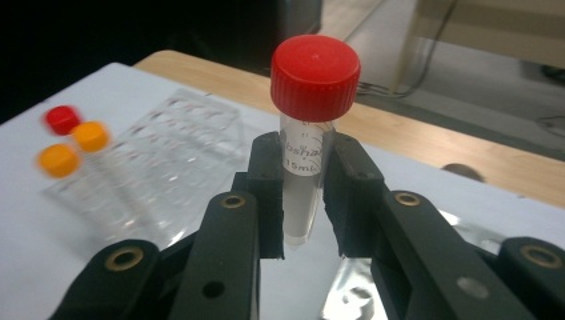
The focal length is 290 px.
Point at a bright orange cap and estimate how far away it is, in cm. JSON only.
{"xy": [91, 135], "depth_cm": 18.9}
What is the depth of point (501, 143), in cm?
130.5
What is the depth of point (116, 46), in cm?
101.0
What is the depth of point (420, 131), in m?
0.397
